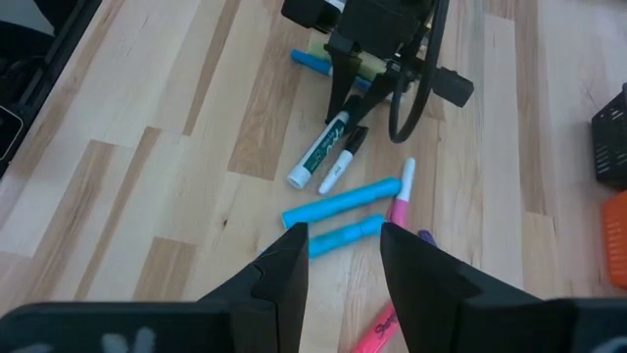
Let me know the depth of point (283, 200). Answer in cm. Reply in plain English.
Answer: Estimated at 30.6 cm.
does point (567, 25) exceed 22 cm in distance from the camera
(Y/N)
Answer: Y.
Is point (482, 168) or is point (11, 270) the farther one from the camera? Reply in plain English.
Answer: Point (482, 168), it's more distant.
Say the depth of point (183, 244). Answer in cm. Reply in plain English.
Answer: That's 28.1 cm.
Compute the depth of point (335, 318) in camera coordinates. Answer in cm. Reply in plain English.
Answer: Point (335, 318) sits about 27.9 cm away.
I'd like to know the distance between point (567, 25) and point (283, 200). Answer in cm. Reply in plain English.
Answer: Around 47.0 cm, point to point.
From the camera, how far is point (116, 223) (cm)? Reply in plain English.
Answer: Somewhere near 27.8 cm.
